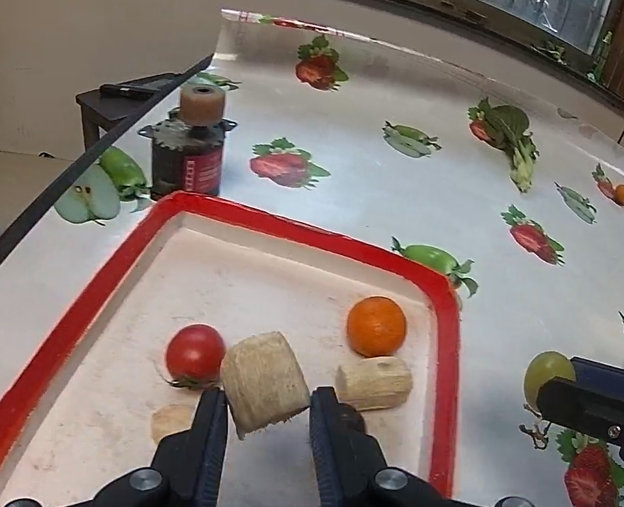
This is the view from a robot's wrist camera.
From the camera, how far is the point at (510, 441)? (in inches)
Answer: 9 in
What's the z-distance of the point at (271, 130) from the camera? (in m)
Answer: 0.45 m
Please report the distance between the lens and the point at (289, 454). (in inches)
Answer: 7 in
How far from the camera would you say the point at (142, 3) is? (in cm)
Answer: 119 cm
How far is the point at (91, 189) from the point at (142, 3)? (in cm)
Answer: 129 cm
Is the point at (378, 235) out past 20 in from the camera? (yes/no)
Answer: No
